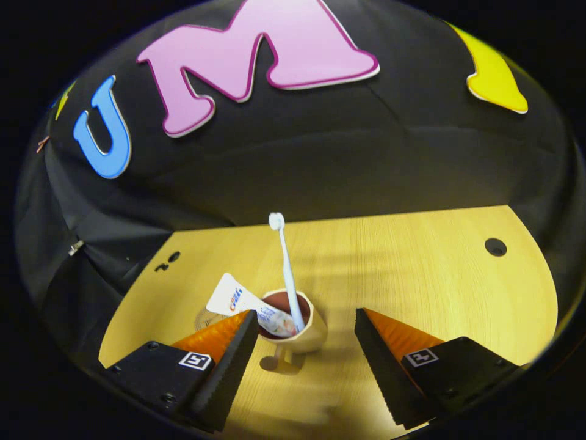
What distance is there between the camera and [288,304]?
219 mm

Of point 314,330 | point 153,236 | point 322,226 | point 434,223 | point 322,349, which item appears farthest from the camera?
point 153,236

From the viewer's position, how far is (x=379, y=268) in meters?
0.290

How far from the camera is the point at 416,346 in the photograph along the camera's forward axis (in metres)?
0.067

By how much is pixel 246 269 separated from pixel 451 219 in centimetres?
44.9

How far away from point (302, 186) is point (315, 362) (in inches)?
12.88

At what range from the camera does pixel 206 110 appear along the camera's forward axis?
9.45 inches

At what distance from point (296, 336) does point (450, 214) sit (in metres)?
0.395

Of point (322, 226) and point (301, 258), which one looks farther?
point (322, 226)

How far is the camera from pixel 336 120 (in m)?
0.240

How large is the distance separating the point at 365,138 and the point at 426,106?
117 millimetres

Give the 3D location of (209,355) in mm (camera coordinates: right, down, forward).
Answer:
(-43, 74, 67)

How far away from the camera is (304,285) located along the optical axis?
31.6cm

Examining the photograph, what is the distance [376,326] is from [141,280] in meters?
0.666

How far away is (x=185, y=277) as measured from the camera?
421 millimetres

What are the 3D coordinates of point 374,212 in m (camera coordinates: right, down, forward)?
(0.170, -0.017, 0.383)

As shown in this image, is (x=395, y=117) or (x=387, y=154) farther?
(x=387, y=154)

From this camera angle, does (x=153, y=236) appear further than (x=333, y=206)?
Yes

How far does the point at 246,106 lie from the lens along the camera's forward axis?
0.774 ft

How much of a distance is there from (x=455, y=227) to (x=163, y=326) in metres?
0.660

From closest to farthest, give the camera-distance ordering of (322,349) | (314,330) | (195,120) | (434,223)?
1. (314,330)
2. (322,349)
3. (195,120)
4. (434,223)

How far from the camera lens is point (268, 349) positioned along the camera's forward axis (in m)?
0.227

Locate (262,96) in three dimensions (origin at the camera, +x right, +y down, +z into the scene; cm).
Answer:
(-4.6, -19.8, 22.2)
